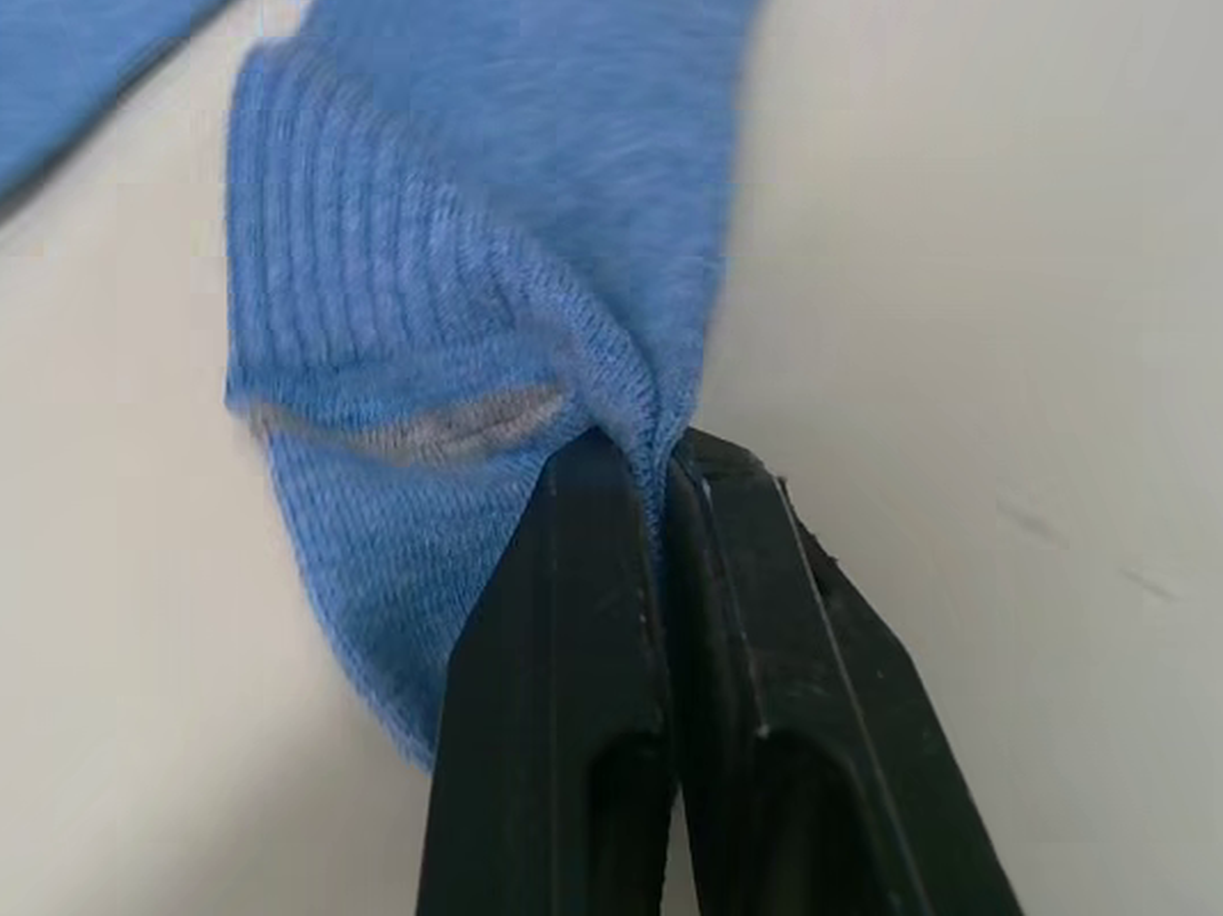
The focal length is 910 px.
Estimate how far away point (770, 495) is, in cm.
7.4
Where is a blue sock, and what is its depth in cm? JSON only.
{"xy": [477, 195], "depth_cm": 11.2}
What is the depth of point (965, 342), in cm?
11.0
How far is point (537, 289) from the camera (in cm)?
10.0
